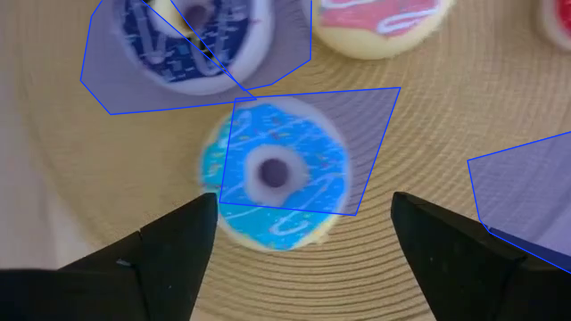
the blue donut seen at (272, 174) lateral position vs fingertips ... 1.7 centimeters left
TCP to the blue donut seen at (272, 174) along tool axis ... 5.1 centimeters
